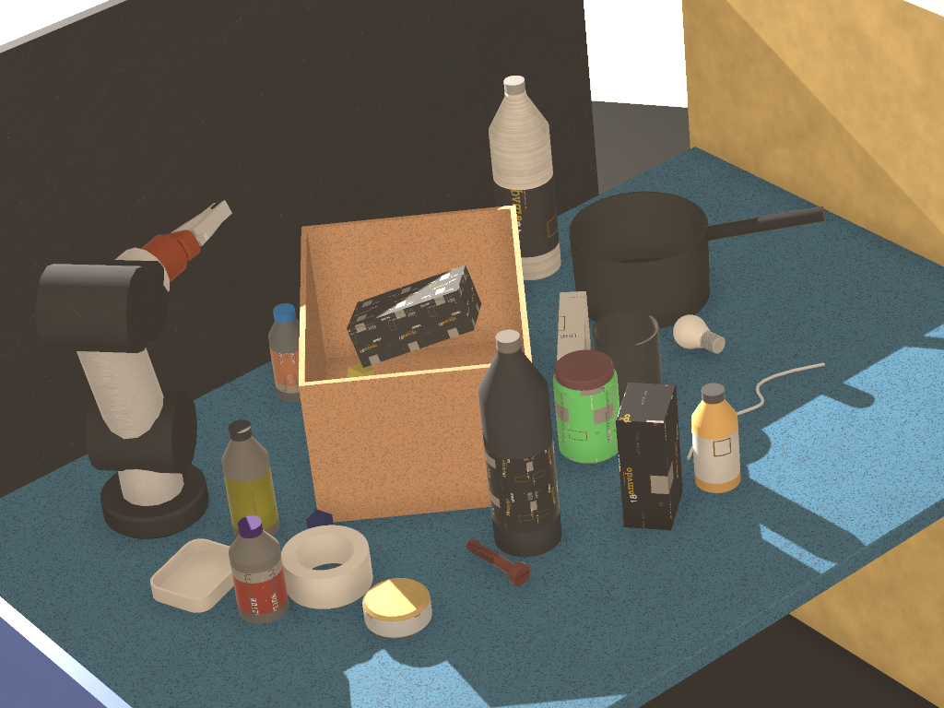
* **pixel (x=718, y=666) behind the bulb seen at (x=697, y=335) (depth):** 0.76 m
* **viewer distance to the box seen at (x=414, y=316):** 3.85 m
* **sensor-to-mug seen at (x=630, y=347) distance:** 3.90 m
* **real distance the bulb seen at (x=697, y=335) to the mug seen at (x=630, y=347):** 0.17 m
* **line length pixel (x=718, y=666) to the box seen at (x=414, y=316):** 1.21 m
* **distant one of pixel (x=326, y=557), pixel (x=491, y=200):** Pixel (x=491, y=200)
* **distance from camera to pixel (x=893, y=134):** 4.16 m
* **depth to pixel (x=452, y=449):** 3.75 m
